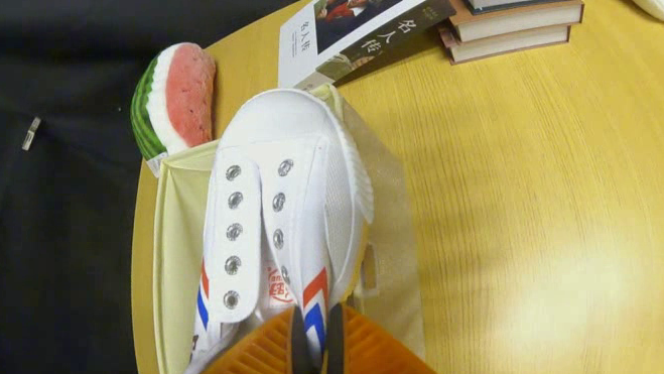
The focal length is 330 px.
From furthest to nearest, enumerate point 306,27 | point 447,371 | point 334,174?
point 306,27 → point 447,371 → point 334,174

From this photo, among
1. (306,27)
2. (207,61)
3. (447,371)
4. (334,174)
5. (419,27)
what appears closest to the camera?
(334,174)

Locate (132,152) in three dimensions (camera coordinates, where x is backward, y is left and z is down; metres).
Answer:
(-0.894, 0.621, -0.121)

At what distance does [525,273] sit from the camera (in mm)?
277

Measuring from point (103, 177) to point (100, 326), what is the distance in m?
0.501

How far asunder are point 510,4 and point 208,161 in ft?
1.194

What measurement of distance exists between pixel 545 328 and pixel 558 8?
39.3 cm

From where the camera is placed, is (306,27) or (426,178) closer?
(426,178)

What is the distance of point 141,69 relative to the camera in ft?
2.357

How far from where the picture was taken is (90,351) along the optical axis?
2.009 ft

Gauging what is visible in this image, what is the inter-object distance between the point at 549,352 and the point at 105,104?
1.141 metres

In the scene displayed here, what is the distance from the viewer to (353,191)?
0.478ft

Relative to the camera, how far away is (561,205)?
27.7cm

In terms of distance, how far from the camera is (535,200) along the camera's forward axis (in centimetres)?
29.2

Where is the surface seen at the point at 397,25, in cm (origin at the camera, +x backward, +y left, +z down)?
(-31.9, -7.3, -20.3)

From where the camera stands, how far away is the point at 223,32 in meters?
0.678

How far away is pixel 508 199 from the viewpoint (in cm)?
30.6

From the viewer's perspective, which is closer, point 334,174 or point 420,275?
point 334,174

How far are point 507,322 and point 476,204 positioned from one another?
0.474 ft

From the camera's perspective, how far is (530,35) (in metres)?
0.309

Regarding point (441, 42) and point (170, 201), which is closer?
point (170, 201)

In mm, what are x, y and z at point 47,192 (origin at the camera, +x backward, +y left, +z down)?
(-688, 812, 21)

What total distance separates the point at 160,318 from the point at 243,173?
20.1 centimetres
